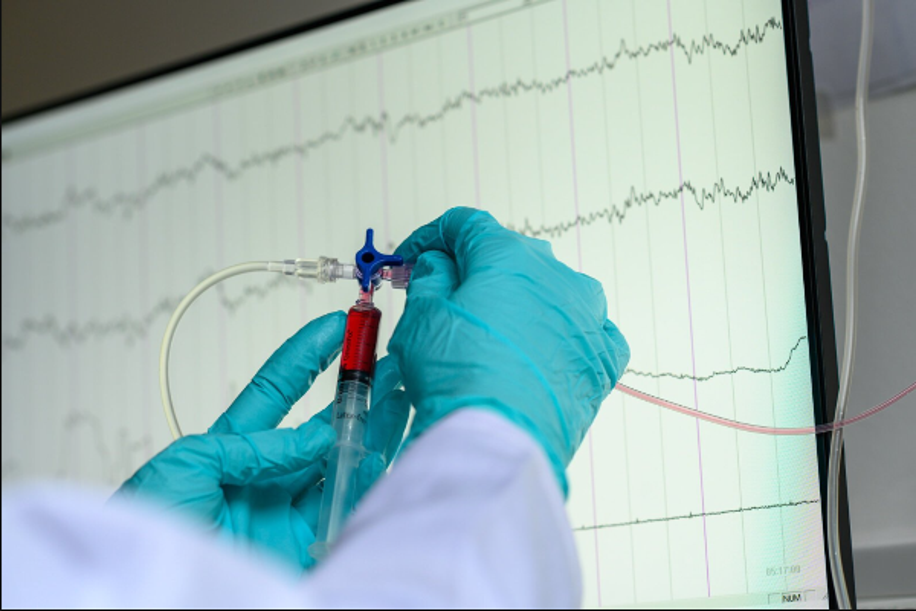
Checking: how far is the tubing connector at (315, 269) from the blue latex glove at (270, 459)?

3.4 in

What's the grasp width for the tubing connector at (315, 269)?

0.3 in

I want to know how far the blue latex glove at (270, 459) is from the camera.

17.8 in

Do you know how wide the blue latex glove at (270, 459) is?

4.0 in

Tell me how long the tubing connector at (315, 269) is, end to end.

1.4 in

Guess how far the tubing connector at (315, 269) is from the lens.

19.6 in

